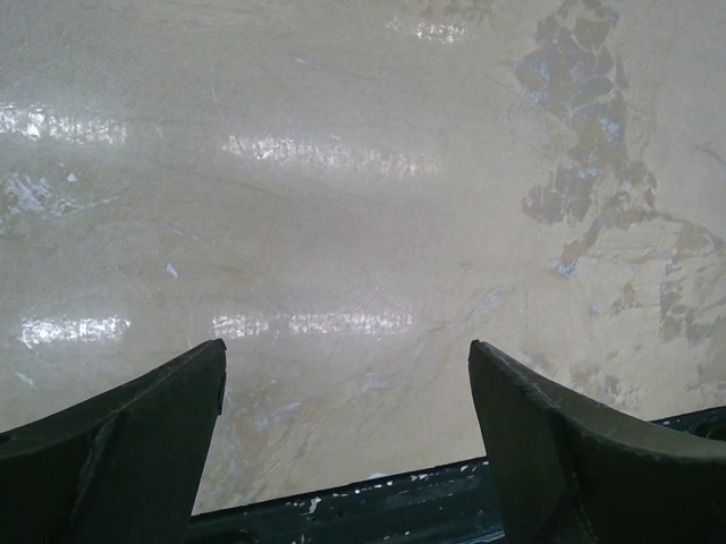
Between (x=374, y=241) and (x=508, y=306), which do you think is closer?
(x=374, y=241)

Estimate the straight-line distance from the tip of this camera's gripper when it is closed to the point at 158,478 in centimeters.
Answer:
6.7

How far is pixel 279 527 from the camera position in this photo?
268 millimetres

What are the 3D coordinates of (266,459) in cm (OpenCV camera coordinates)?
(-6.1, 10.8, 25.9)

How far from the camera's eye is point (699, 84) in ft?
1.080

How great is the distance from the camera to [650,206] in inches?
13.21

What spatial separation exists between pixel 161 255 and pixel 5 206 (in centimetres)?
6.5

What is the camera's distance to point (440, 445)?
30.6 centimetres

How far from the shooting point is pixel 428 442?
11.86 inches

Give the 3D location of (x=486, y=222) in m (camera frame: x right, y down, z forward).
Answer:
(0.074, -0.034, 0.283)

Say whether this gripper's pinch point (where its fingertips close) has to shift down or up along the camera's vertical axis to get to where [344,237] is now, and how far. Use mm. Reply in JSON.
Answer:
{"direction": "up", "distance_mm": 46}

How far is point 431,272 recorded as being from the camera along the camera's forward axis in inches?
10.83

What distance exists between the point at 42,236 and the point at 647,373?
0.435m

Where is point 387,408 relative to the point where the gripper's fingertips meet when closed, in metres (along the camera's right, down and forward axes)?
(0.019, 0.061, 0.135)

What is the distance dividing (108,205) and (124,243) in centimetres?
1.8

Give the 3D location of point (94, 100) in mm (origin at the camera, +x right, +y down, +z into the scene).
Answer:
(-122, -78, 194)

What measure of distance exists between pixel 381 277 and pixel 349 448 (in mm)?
111

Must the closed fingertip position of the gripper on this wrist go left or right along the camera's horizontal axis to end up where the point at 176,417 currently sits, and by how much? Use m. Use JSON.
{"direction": "left", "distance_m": 0.039}

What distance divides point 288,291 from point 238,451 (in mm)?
97

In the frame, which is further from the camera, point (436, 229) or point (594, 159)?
point (594, 159)

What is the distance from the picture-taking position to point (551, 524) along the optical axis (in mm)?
83

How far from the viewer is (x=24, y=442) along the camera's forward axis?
0.068 meters

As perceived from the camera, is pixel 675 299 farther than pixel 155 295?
Yes

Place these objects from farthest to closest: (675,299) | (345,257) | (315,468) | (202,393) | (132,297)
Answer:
(675,299) > (315,468) > (345,257) > (132,297) > (202,393)

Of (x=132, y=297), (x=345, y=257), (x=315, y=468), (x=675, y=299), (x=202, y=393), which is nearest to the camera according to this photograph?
(x=202, y=393)

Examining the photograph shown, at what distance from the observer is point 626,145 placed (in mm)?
314

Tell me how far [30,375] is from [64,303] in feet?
0.125
